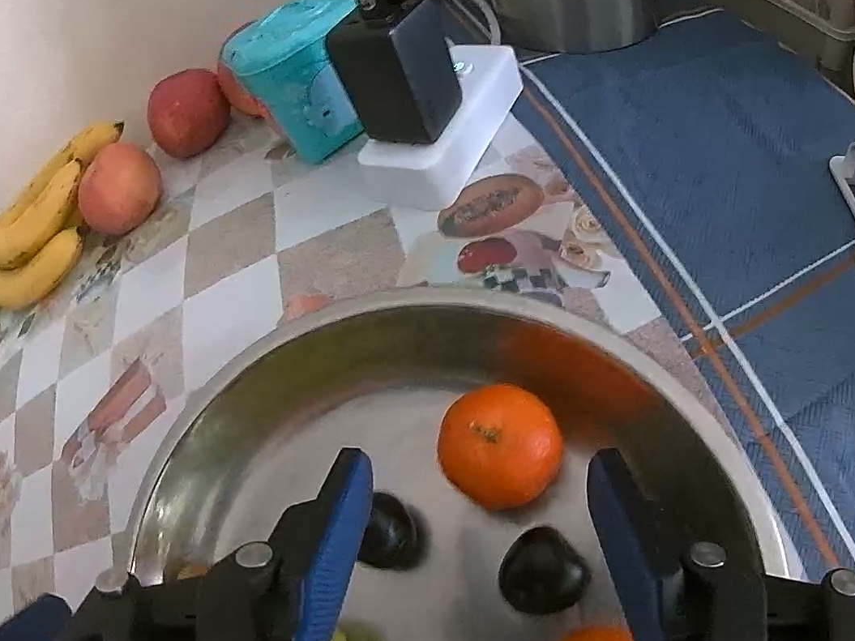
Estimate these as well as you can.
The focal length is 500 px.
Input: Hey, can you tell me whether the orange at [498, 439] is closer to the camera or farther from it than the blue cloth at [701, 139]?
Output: closer
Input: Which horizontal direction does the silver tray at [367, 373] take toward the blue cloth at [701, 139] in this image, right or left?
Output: right
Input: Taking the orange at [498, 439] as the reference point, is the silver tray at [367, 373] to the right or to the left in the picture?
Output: left
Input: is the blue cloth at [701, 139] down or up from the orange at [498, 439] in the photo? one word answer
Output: up
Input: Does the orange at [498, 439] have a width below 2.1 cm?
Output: No
